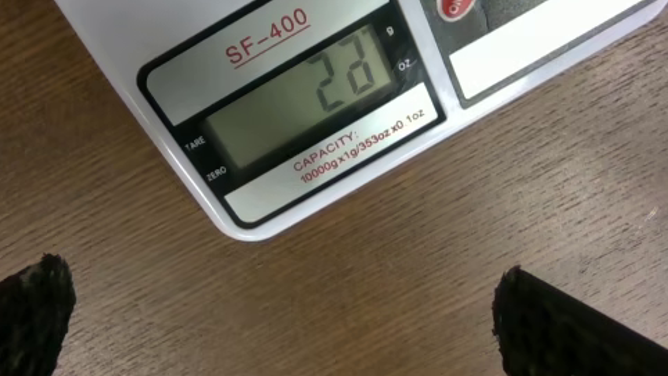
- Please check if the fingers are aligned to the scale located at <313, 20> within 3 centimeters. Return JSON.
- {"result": false}
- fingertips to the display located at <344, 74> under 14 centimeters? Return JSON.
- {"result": true}
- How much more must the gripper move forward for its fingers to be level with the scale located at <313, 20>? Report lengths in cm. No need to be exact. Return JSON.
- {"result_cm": 4}
